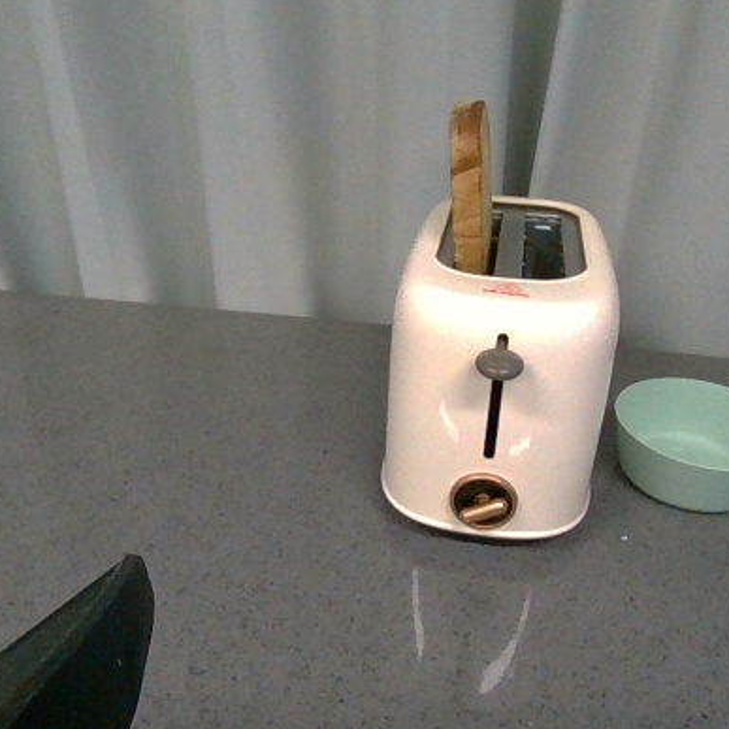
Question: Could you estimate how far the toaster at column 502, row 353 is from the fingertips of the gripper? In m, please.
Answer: 0.283

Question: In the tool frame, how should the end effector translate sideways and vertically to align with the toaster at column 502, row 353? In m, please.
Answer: 0.053 right; 0.085 down

